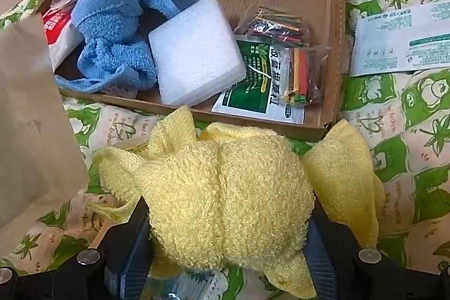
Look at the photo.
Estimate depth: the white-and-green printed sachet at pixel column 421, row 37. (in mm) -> 217 millimetres
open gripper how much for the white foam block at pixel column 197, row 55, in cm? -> 6.9 centimetres
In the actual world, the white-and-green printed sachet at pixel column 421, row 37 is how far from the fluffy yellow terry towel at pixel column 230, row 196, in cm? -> 21.5 centimetres
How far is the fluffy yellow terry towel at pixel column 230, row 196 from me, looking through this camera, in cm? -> 9.8 centimetres
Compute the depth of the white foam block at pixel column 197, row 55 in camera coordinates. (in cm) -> 23.7 centimetres
